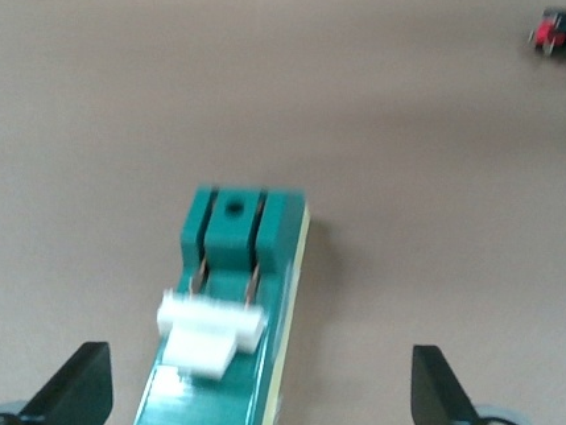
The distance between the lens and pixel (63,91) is 0.360 m.
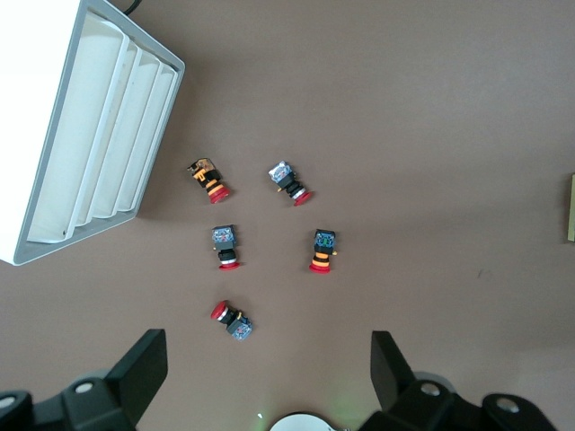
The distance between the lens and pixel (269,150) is 0.609 m.
